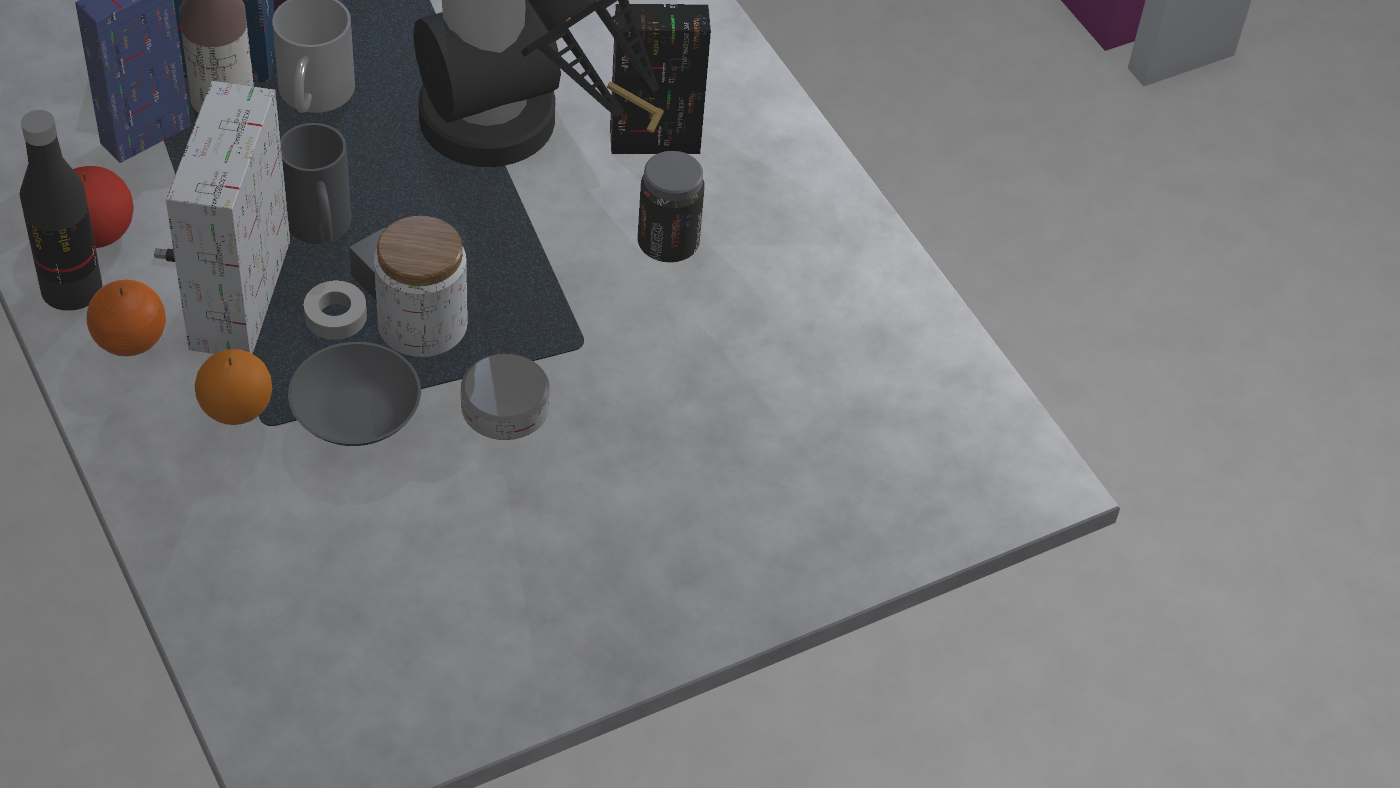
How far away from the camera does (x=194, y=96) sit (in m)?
2.583

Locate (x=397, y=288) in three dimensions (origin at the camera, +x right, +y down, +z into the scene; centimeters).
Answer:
(-28.7, -10.0, 234.9)

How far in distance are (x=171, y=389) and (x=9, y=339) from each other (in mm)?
1290

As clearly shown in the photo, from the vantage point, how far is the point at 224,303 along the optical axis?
2.351m

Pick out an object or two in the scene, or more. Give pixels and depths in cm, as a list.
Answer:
- bowl (354, 393): 238.8 cm
- jar (421, 286): 234.7 cm

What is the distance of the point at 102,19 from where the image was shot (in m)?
2.417

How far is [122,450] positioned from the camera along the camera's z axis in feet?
7.663

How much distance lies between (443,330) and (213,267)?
0.755ft

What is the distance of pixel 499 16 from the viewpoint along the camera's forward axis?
2.481 m

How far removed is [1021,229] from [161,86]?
65.84 inches

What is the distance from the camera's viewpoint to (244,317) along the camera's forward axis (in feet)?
7.753

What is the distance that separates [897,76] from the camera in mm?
4036

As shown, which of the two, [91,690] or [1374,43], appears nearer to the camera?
[91,690]

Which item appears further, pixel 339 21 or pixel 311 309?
pixel 339 21

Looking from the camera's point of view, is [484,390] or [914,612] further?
[914,612]

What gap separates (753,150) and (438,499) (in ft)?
1.849

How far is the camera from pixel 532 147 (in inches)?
102.17

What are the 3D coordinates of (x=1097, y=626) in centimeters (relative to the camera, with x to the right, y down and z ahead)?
(54.1, 31.7, 337.6)
